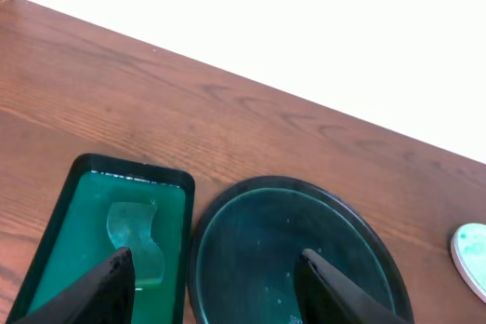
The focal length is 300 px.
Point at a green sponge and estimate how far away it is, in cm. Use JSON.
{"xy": [131, 215], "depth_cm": 45.6}
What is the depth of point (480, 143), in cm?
80.6
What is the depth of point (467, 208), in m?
0.696
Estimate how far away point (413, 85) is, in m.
0.723
